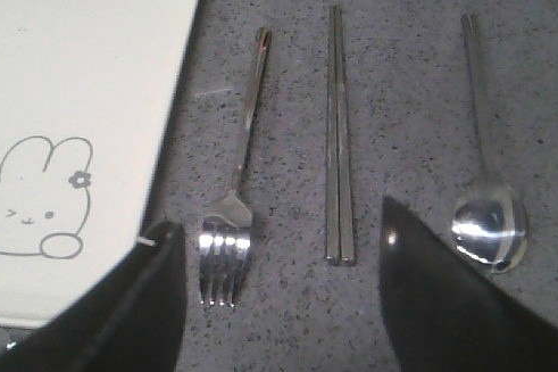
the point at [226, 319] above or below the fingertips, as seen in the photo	below
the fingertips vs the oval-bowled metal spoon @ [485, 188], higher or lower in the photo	lower
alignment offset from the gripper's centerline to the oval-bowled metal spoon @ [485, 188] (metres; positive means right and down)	(0.11, 0.07)
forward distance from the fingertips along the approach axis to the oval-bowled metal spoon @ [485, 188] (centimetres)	16
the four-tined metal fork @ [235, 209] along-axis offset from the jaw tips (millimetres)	149
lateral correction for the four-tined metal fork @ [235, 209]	left
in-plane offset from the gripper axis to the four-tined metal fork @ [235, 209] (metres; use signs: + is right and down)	(-0.02, 0.08)
